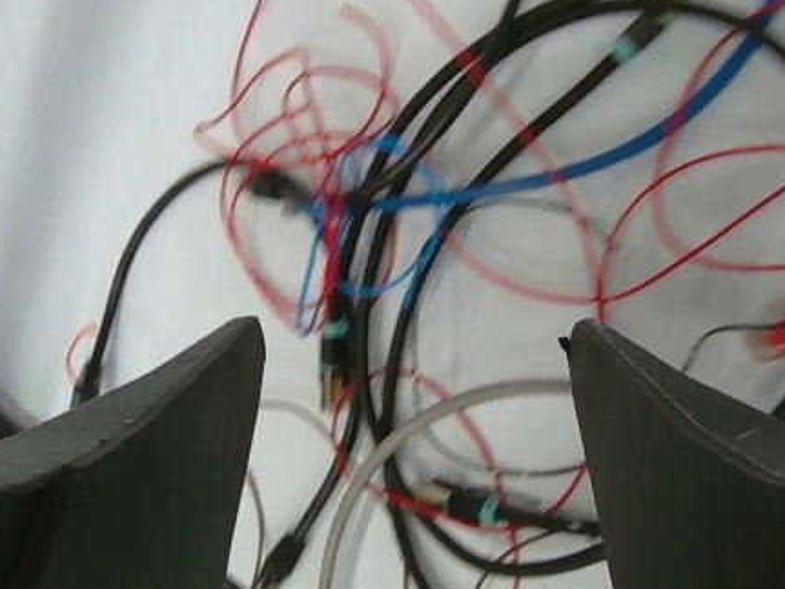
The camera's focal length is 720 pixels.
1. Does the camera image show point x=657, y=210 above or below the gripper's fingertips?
above
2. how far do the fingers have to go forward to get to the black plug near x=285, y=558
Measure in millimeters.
around 23 mm
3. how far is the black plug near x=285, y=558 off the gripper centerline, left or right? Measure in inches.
left by 2.6 in
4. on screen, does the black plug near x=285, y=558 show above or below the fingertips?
below
